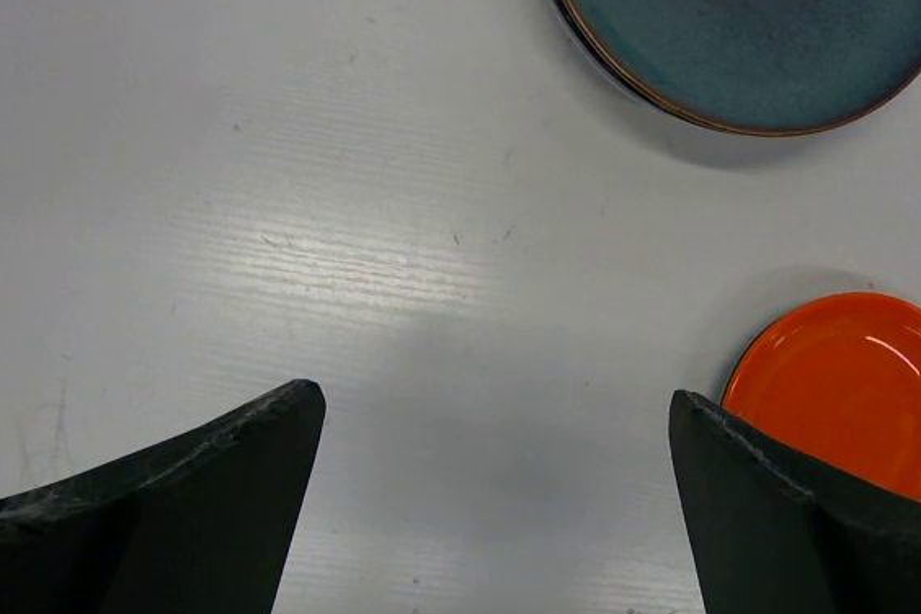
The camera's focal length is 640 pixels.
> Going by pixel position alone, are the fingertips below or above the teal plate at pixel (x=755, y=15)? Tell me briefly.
In the picture, the fingertips are below the teal plate at pixel (x=755, y=15).
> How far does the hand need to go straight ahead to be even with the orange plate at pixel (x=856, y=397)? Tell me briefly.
11.2 cm from the fingertips.
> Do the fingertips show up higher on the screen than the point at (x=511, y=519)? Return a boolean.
True.
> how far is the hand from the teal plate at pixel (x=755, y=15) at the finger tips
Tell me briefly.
Distance is 26.9 cm.
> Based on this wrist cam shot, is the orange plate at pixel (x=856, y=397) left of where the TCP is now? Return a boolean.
false
